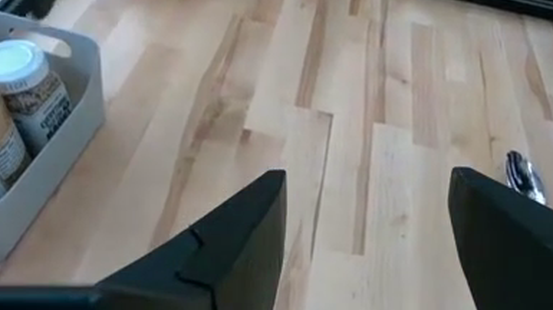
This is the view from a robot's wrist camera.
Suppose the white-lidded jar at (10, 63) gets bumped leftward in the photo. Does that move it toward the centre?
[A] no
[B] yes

A

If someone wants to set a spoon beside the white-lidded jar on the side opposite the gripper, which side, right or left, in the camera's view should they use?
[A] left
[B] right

A

